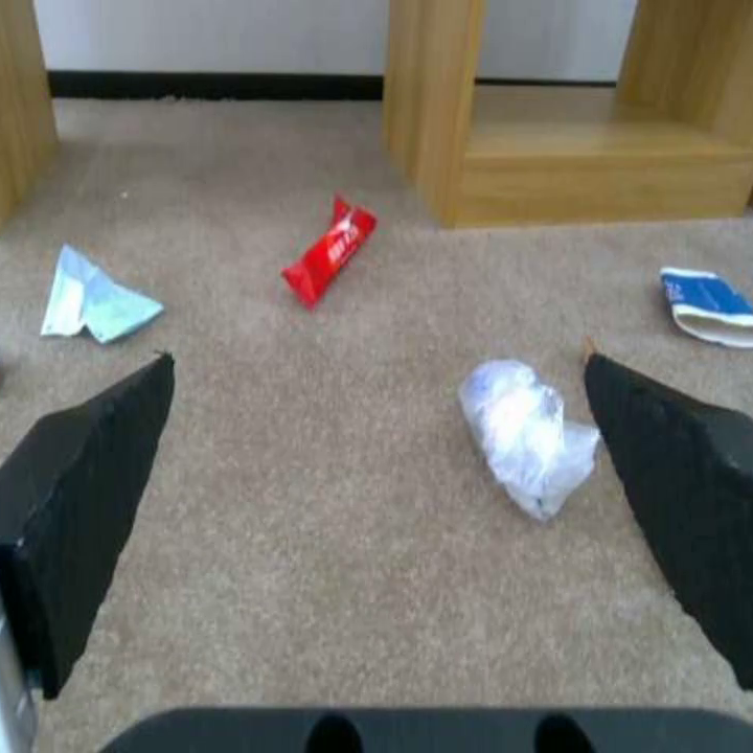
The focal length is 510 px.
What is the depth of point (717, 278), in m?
0.68
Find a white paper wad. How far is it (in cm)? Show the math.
Position in the image: (528, 434)
Edge pixels: (464, 381), (577, 485)
Size in the image = √((577 − 464)² + (485 − 381)²) = 154 px
Physical size ≈ 12.7 cm
Distance from the camera = focal length × physical size ÷ size in the image = 510 × 12.7 ÷ 154 = 42.1 cm
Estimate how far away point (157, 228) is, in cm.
75.6
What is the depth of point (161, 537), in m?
0.40
